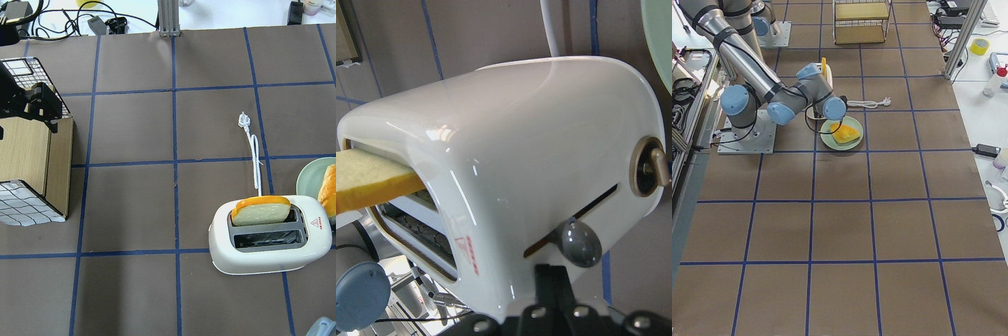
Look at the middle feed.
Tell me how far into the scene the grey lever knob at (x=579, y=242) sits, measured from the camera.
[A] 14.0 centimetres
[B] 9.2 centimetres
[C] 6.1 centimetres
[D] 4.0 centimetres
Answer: [A]
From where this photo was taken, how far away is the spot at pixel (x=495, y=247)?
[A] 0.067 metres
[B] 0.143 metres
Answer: [B]
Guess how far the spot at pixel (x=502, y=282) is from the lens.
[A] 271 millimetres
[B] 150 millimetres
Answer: [B]
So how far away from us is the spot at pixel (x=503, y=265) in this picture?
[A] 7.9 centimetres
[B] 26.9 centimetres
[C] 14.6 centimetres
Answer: [C]
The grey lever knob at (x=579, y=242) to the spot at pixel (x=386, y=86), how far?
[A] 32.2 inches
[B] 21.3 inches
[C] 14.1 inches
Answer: [B]
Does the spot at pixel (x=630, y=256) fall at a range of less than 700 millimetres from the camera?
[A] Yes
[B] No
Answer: [A]
